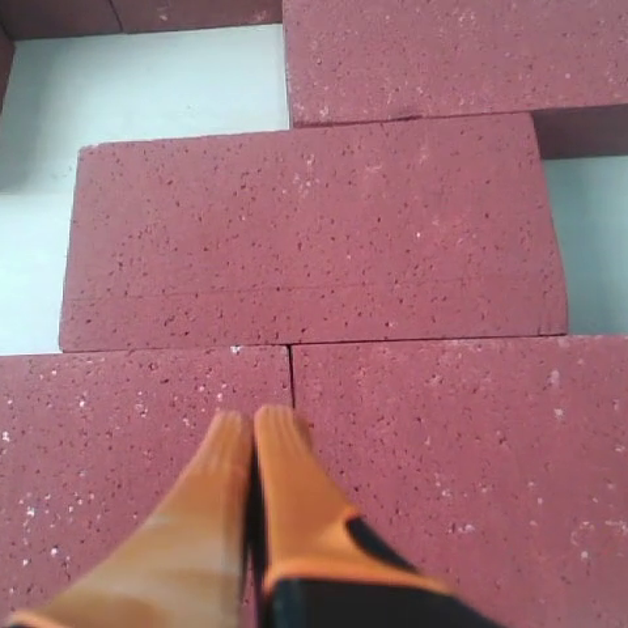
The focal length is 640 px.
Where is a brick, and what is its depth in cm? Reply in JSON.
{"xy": [406, 229], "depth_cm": 31.1}
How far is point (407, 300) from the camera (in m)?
0.30
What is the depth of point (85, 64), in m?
0.44
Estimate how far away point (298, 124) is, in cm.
34.3
